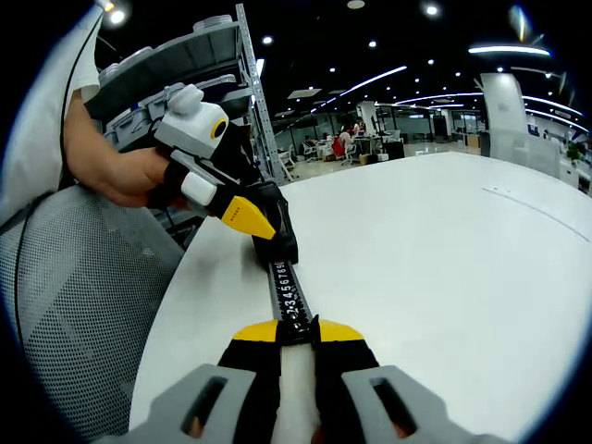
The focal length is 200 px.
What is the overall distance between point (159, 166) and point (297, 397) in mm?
233

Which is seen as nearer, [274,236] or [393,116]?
[274,236]

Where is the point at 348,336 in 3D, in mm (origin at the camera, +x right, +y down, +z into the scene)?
(24, 53, 84)

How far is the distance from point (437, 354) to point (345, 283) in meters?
0.100

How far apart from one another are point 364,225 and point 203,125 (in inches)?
9.12

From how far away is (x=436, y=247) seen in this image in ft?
0.548

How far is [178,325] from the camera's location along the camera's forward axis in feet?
0.480

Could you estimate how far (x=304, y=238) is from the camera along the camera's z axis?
0.255 m

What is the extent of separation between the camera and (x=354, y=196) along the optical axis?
36.4 centimetres

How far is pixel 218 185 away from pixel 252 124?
4.757 ft

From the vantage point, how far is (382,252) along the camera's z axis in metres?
0.187

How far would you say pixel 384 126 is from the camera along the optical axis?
15.573 feet

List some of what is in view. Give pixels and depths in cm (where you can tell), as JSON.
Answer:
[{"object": "blade", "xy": [287, 289], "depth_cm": 15.4}, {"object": "grey mesh chair", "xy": [83, 305]}]

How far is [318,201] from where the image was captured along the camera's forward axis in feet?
1.259

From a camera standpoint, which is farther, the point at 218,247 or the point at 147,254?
the point at 218,247

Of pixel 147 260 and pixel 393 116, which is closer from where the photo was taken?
pixel 147 260

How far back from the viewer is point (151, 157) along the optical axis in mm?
163

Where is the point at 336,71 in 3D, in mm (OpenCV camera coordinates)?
(915, -3886, 3628)
